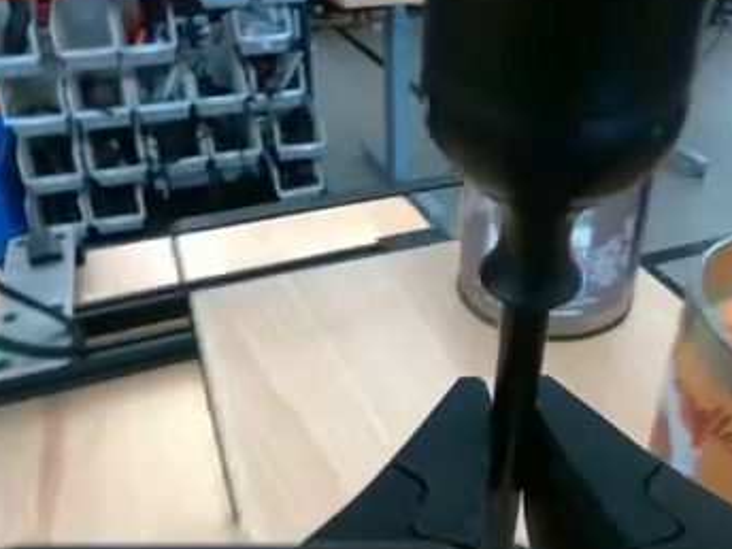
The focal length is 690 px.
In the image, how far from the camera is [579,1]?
6.0 centimetres

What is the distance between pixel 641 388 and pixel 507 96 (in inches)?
7.77

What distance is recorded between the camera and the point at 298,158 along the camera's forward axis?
84.92 inches

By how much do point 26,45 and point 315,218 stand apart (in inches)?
61.81

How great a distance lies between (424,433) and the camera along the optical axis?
82 millimetres

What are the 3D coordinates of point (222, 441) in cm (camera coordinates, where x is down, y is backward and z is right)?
(5.5, -23.1, -4.7)

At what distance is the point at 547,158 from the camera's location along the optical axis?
2.68 inches

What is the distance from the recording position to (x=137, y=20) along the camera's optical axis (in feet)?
6.302

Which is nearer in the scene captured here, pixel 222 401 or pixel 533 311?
pixel 533 311

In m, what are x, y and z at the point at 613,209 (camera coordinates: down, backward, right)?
(-0.023, -0.237, 0.089)

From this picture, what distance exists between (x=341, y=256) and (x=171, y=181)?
1.634 meters

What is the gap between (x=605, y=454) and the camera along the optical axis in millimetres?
73

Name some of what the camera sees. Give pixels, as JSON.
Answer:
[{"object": "clear jar", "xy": [607, 279]}]

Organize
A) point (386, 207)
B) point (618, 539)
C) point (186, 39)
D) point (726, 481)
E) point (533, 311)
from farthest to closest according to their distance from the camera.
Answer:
point (186, 39) > point (386, 207) > point (726, 481) > point (533, 311) > point (618, 539)

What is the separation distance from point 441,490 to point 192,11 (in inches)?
81.06

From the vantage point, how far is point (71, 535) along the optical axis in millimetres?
379

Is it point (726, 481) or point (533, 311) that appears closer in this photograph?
point (533, 311)

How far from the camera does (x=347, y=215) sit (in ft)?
2.135
